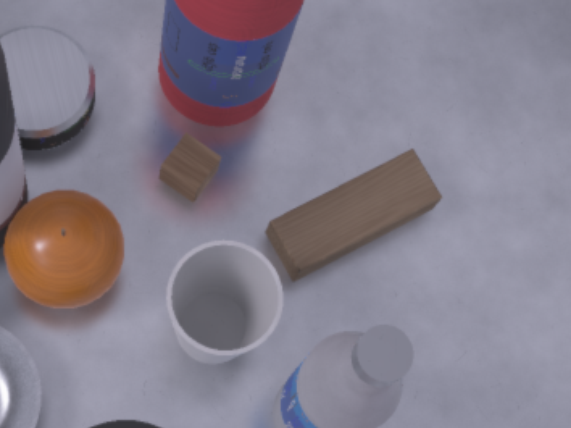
* **range the block located at (352, 215) to the cup located at (223, 301):** 108 mm
* **camera depth of the block located at (352, 215):** 912 mm
* **the cup located at (223, 301) depth (from camera):** 912 mm
* **point (25, 226) camera distance:** 844 mm
* **est. distance point (187, 152) to point (399, 320):** 191 mm
